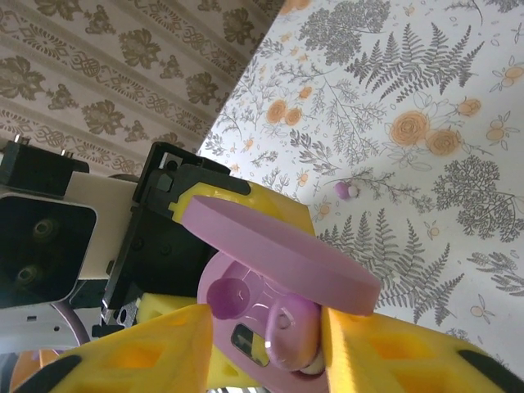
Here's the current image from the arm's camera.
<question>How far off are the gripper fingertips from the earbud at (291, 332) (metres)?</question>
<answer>I'd put it at 0.008 m.</answer>
